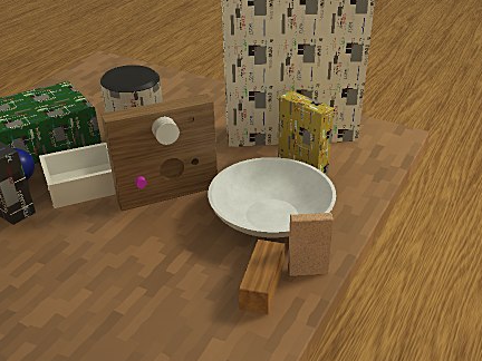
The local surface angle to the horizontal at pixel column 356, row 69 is 90°.
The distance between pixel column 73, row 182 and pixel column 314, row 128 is 29.7 cm.
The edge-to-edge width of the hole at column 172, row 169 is 3.0 cm.
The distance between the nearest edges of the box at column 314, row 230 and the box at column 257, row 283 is 0.5 cm.
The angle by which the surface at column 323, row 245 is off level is 90°.
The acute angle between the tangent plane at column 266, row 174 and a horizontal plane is 42°.
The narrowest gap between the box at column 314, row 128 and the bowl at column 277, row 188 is 2.3 cm.
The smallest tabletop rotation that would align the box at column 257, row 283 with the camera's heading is 16°.
